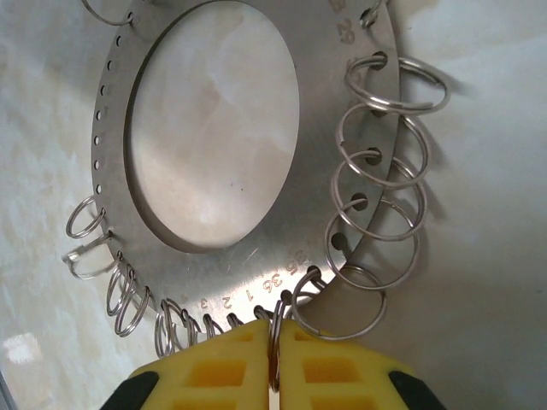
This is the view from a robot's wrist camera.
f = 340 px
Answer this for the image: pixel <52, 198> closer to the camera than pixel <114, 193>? No.
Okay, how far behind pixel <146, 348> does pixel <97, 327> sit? 0.022 m.
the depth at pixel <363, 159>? 0.082 m.
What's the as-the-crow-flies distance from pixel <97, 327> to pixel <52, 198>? 0.079 m.
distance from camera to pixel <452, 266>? 0.076 m.
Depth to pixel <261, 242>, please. 0.100 m.
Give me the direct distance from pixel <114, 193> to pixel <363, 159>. 0.111 m.
